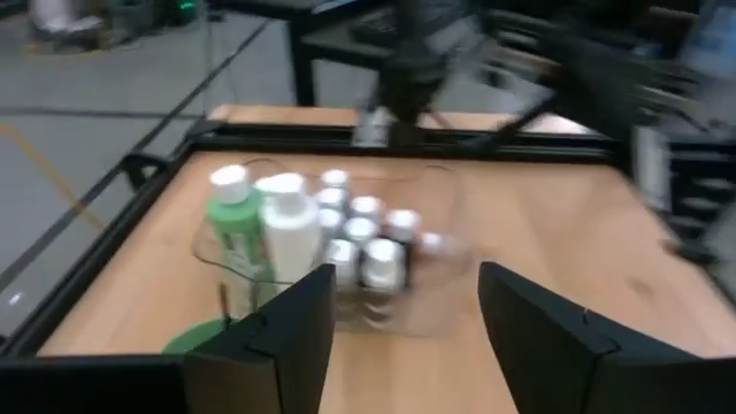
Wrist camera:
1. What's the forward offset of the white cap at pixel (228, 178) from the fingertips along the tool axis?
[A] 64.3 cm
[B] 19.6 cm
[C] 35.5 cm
B
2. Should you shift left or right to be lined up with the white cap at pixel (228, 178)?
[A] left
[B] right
A
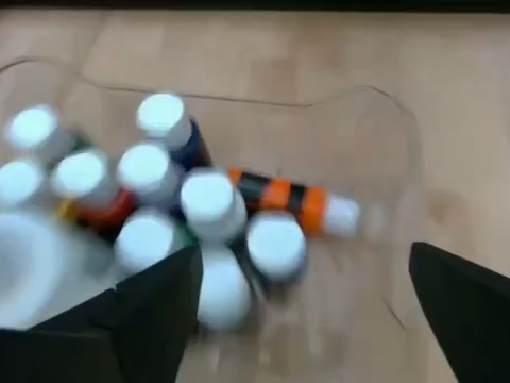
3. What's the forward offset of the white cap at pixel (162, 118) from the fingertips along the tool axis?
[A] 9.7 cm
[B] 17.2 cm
A
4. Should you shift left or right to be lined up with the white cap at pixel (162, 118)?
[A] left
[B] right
A
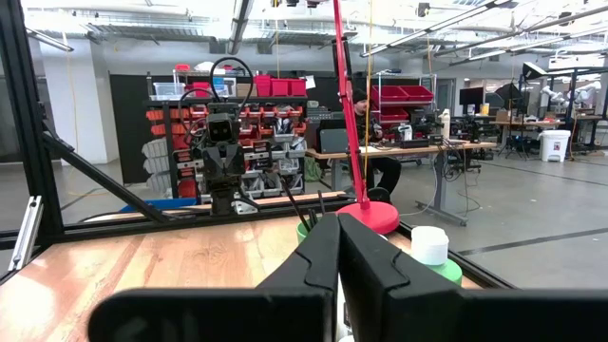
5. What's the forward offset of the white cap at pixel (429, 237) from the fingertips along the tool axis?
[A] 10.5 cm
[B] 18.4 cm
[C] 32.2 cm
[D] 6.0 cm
A
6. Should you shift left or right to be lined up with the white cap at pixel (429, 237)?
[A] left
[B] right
B
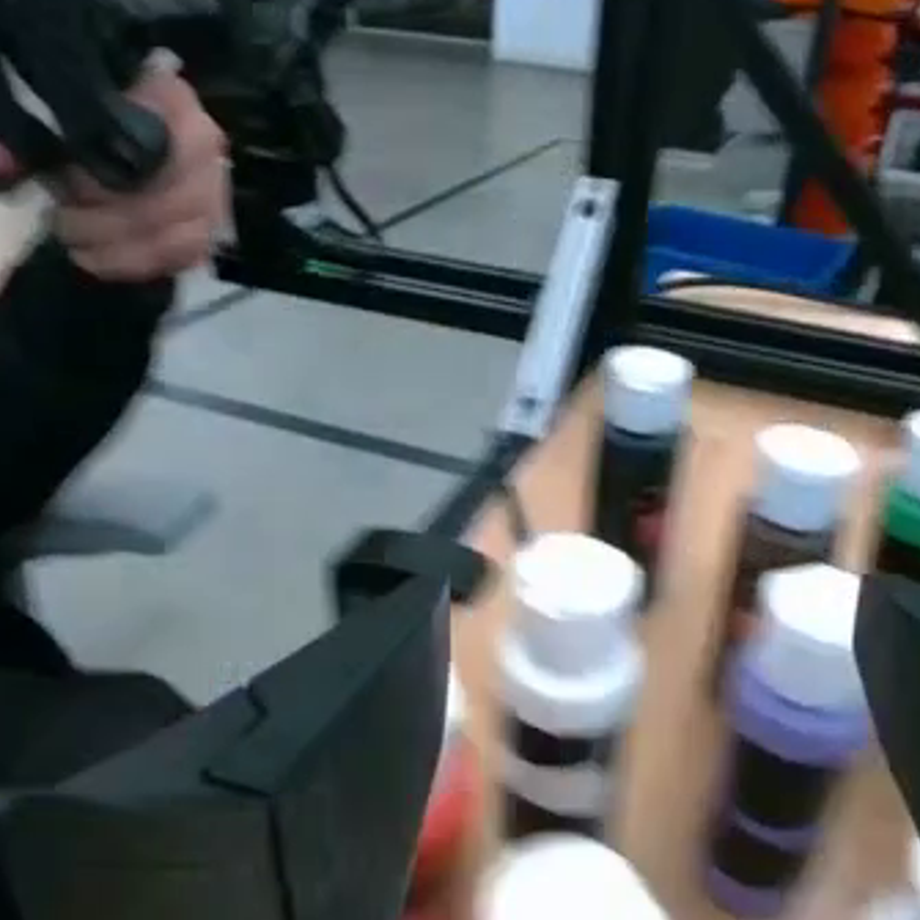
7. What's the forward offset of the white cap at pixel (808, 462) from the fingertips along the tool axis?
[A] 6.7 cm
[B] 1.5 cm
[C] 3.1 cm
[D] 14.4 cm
D
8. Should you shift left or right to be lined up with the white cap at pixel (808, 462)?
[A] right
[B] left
A
